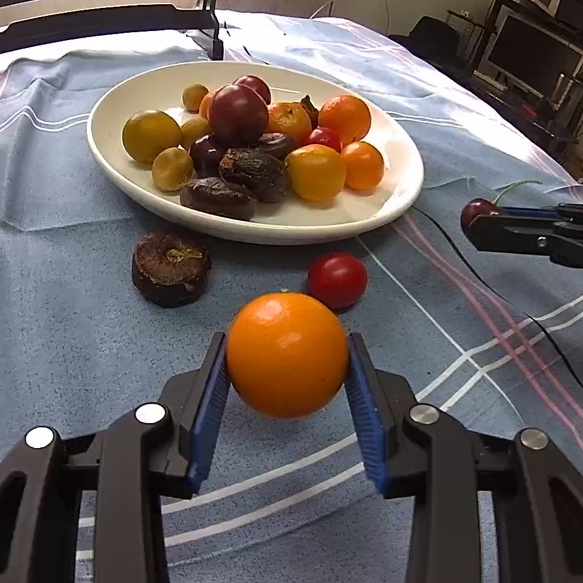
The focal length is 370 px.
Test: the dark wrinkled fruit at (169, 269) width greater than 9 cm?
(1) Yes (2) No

(2)

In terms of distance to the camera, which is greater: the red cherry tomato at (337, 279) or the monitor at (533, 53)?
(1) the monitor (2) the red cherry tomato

(1)

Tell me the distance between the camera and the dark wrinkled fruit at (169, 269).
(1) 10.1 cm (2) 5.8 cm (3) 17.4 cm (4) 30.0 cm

(3)

